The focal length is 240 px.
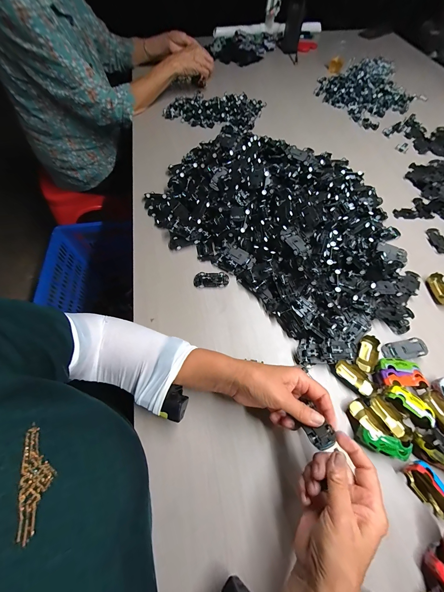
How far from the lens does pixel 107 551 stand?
7.18 inches

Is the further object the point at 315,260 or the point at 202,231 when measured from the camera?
the point at 202,231

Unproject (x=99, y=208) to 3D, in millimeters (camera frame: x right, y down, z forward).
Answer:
(-597, -427, 1154)

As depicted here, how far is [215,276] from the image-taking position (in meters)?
0.47

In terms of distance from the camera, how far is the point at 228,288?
461mm

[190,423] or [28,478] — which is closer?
[28,478]

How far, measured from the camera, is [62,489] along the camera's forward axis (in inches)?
6.85

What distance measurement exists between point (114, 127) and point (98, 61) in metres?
0.51

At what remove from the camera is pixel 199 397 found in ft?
1.16

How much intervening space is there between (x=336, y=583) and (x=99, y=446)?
24.1cm

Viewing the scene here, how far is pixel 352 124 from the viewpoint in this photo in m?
0.75

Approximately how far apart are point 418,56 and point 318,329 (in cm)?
131.7

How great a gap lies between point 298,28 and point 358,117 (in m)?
0.50

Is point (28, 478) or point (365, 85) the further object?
point (365, 85)

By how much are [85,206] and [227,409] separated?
47.59 inches

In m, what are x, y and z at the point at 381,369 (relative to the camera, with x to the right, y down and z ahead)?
(0.247, 0.114, 0.367)

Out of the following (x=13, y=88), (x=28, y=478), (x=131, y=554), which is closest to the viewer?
(x=28, y=478)

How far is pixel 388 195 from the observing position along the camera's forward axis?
579 mm

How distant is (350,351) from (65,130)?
1199 mm

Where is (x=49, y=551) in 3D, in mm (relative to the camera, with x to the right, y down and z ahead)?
(-112, 166, 154)

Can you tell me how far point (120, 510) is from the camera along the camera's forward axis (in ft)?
0.67

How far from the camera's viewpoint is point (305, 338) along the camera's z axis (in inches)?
15.98

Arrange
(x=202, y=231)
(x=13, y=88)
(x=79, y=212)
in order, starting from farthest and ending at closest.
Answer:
(x=79, y=212) > (x=13, y=88) > (x=202, y=231)
